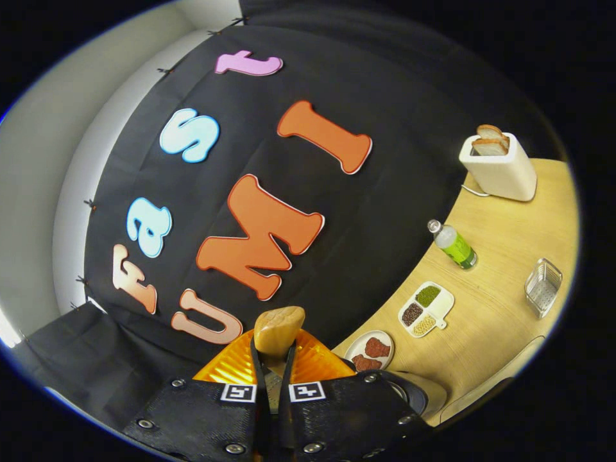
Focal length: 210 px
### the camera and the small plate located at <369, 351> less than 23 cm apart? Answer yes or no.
No.

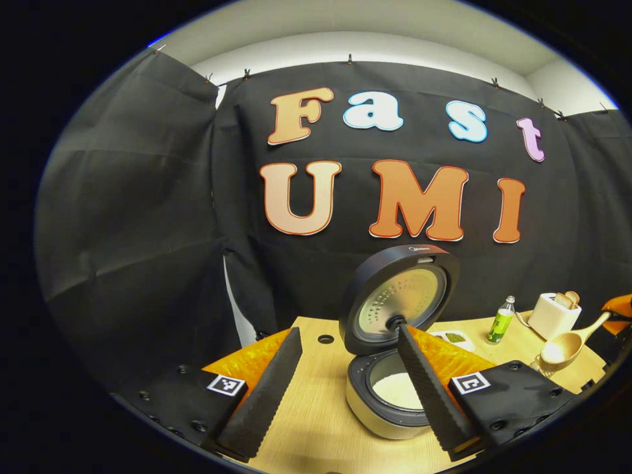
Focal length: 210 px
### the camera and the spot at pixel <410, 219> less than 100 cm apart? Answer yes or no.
Yes.

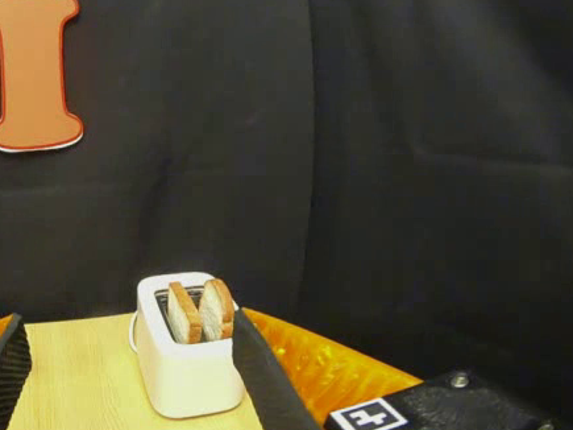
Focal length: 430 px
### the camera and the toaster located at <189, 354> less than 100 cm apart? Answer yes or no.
Yes.

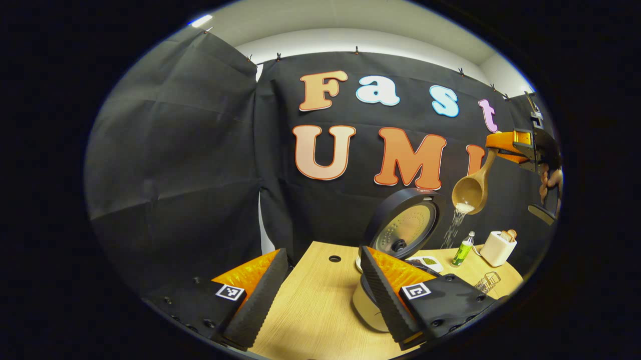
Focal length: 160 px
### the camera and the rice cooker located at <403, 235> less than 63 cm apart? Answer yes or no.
Yes.

